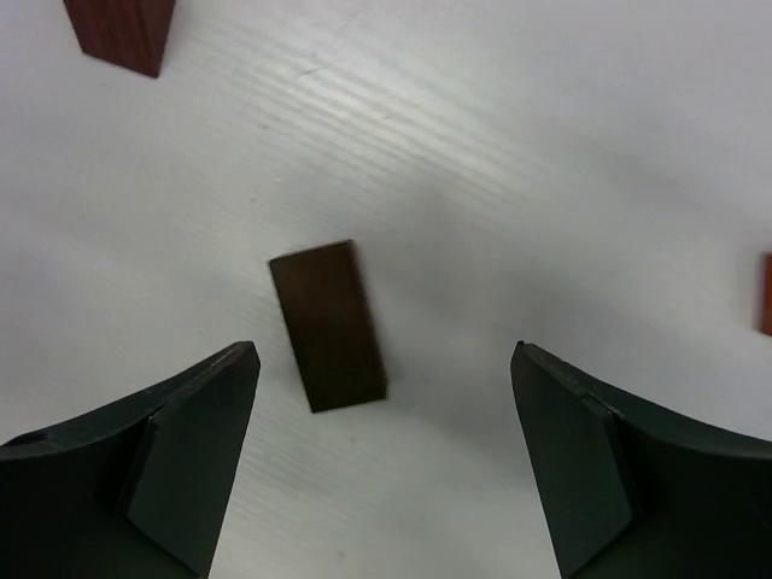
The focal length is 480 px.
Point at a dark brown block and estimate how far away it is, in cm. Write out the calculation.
Location: (328, 323)
Endpoints: (310, 248), (348, 405)
Size in pixels = √((348 − 310)² + (405 − 248)²) = 162 px
Actual size ≈ 6.3 cm
Distance = focal length × actual size ÷ size in pixels = 480 × 6.3 ÷ 162 = 18.7 cm
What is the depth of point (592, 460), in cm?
8.9
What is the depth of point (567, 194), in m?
0.172
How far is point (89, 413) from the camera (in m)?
0.090
